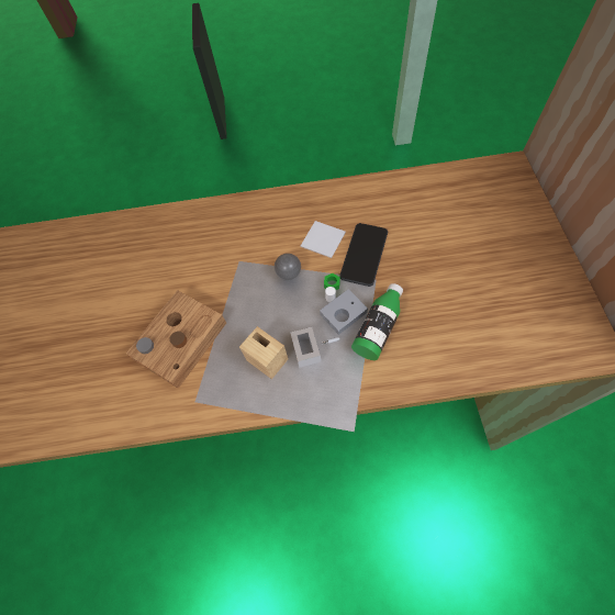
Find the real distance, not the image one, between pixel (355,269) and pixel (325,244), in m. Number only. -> 0.094
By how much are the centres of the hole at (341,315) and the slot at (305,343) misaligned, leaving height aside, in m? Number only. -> 0.096
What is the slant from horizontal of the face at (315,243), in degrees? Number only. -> 0
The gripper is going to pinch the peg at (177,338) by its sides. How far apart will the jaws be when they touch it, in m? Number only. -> 0.029
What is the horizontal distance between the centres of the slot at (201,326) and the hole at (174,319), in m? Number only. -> 0.059
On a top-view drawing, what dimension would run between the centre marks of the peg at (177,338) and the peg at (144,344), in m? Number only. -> 0.065
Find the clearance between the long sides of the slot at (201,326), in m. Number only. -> 0.028
